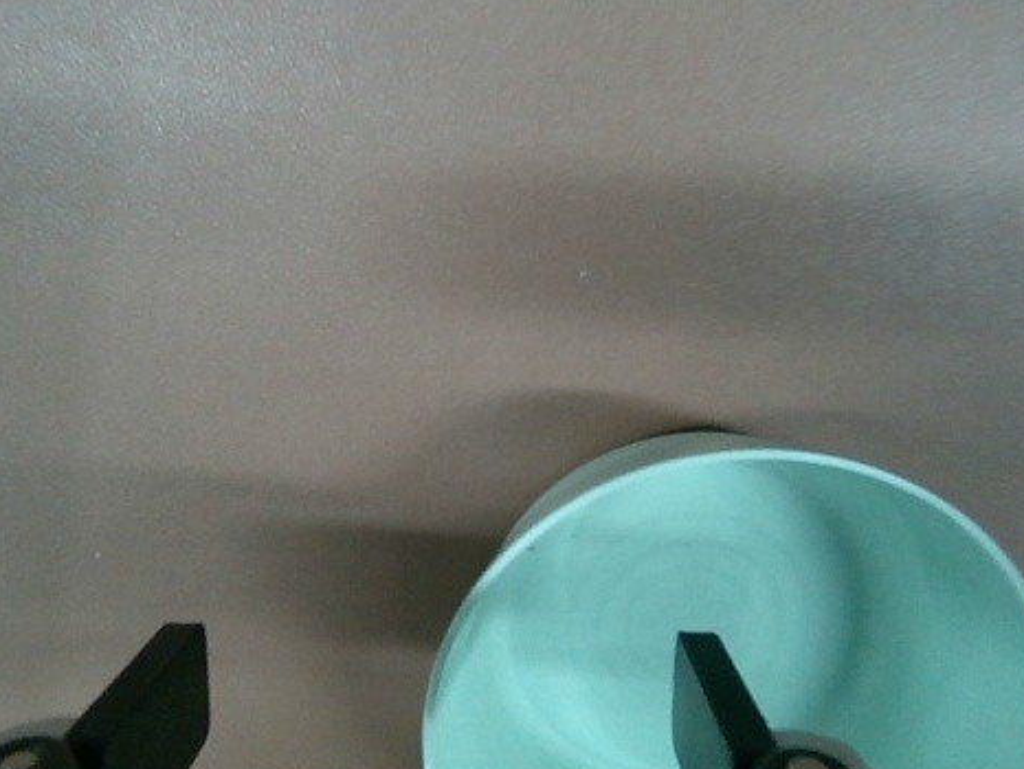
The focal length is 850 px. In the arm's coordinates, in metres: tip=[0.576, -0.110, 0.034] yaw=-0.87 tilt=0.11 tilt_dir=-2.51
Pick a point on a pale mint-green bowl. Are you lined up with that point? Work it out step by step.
Pale mint-green bowl: at (816, 592)
Going straight down, the gripper lands at: (441, 682)
Error right in the picture ≈ 0.086 m
Error up in the picture ≈ -0.001 m
Picture right, in the arm's axes = (cos(yaw), sin(yaw)) = (cos(-0.87), sin(-0.87)) = (0.645, -0.764)
Picture up, in the arm's axes = (-sin(yaw), cos(yaw)) = (0.764, 0.645)
Move = error right · picture right + error up · picture up = 0.086 · (0.645, -0.764) + (-0.001) · (0.764, 0.645) = (0.055, -0.066) m
Target = tip + move = (0.576, -0.110) + (0.055, -0.066) = (0.631, -0.176) m
Length of the move = √(0.055² + (-0.066)²) = 0.086 m
Lined up (within 0.02 m)? 0.086 ≥ 0.02, so no
